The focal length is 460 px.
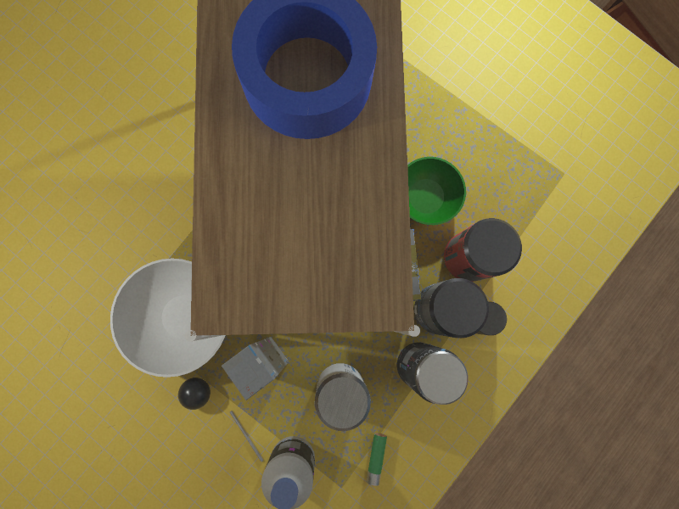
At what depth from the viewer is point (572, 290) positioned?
688mm

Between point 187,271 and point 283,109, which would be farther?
point 187,271

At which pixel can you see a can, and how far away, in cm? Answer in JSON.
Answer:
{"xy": [342, 398], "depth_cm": 54.2}

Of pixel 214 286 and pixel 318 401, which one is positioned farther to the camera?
pixel 318 401

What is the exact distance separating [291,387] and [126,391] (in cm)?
23.1

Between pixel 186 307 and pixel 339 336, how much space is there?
0.733 ft

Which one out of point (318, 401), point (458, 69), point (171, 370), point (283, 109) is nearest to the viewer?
point (283, 109)

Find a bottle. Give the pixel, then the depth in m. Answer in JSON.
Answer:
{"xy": [288, 473], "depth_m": 0.539}

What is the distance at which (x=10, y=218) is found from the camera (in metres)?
0.68

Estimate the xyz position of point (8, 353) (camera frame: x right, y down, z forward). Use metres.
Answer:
(-0.469, 0.140, 0.657)

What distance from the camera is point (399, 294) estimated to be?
39.0 centimetres

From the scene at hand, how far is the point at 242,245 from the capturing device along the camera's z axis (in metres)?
0.39

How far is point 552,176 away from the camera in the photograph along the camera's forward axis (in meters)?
0.71

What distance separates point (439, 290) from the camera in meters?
0.57

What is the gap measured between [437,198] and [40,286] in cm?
59.4

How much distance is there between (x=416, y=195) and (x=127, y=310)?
44.1cm

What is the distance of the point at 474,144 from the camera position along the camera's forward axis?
2.341ft

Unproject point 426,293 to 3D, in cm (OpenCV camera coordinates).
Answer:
(11.6, 5.2, 62.1)

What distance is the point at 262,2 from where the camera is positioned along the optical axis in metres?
0.37
